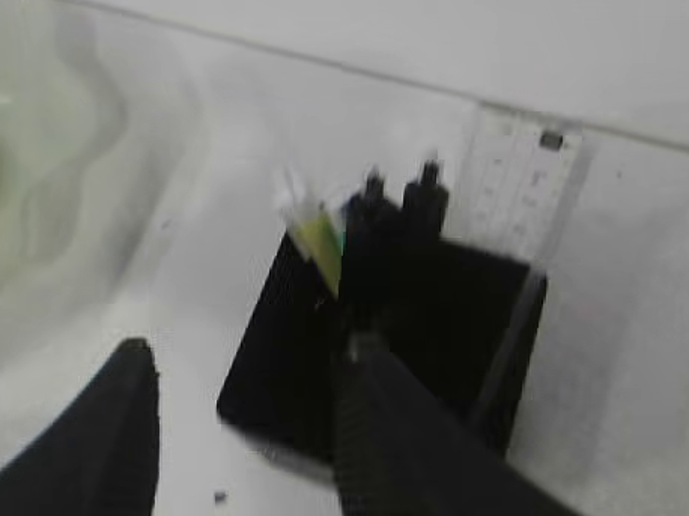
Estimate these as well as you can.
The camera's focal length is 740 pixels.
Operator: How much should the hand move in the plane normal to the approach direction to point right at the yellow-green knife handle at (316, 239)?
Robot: right by 2.3 cm and down by 2.3 cm
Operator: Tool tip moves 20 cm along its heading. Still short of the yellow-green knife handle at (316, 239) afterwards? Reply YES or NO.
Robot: NO
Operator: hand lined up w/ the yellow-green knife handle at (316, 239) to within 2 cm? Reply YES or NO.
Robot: NO
